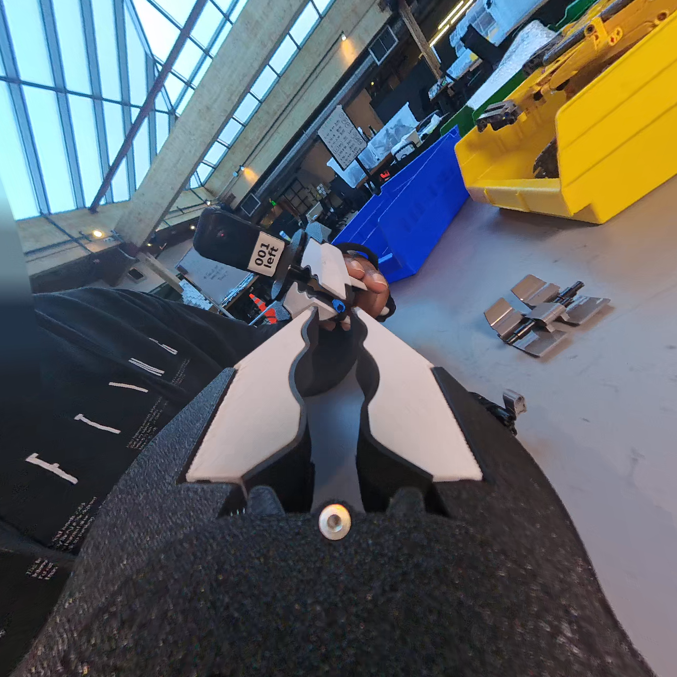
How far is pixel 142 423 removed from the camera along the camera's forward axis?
0.909 feet

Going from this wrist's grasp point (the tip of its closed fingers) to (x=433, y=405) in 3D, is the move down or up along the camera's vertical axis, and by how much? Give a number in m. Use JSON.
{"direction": "down", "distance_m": 0.033}

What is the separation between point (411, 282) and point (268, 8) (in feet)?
18.085

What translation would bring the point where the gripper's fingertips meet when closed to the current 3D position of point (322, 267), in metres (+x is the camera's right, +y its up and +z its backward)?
(-0.011, 0.034, -0.040)

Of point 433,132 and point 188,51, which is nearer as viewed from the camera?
point 433,132

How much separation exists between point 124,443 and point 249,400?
0.835 feet

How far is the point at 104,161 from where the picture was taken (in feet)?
16.261

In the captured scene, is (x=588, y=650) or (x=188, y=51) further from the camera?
(x=188, y=51)

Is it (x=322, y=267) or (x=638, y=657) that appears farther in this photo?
(x=322, y=267)

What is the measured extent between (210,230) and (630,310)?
30.8 cm

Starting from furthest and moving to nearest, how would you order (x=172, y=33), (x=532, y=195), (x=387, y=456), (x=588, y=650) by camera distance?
(x=172, y=33), (x=532, y=195), (x=387, y=456), (x=588, y=650)

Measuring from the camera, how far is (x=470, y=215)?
0.449 metres

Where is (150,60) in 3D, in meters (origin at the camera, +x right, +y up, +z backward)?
(-3.159, 4.654, -4.761)

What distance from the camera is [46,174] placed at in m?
4.349

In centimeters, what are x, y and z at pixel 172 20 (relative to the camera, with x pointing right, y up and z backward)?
(-259.3, 496.8, -443.9)

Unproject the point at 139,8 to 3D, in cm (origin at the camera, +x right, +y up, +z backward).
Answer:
(-297.9, 493.2, -425.1)

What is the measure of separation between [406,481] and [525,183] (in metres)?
0.316

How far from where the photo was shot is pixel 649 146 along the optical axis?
0.206 m

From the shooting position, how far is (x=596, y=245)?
226 mm

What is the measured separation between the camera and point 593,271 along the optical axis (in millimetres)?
212

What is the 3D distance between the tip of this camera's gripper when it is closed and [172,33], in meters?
7.030

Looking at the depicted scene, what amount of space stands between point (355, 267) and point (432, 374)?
138mm

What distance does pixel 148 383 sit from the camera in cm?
31.0

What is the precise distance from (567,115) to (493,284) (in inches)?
5.27

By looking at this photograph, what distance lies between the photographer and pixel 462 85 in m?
3.632

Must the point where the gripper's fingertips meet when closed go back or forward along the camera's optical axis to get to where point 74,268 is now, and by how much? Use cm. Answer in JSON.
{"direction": "forward", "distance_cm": 437.9}

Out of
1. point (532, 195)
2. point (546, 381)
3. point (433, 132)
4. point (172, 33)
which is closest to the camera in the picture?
point (546, 381)
